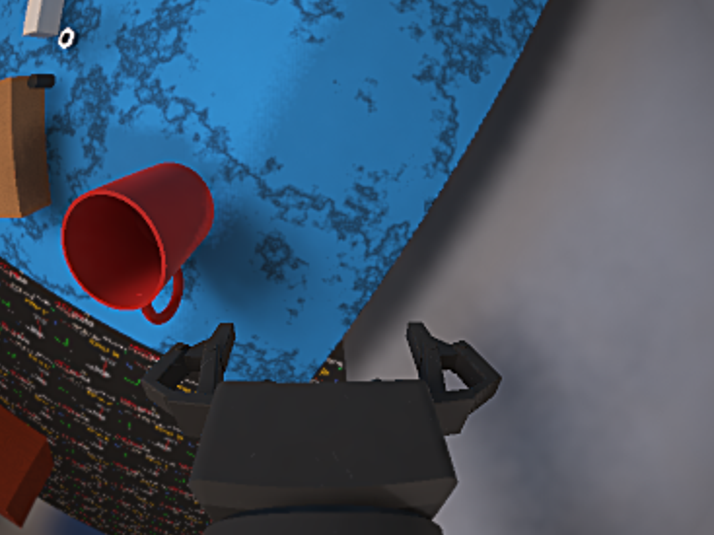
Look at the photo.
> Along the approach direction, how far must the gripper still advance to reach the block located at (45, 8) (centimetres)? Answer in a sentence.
Along the gripper's pointing direction, the block located at (45, 8) lies ahead of the fingertips by 14.0 centimetres.
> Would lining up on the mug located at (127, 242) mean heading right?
no
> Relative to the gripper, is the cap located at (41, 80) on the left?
yes
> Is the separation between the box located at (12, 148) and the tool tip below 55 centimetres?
yes
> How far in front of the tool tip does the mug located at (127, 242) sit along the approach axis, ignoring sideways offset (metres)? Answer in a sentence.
Only counting the approach direction, the mug located at (127, 242) is forward of the fingertip plane by 0.129 metres.
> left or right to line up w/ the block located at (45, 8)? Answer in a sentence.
In this image, the block located at (45, 8) sits on the gripper's left.
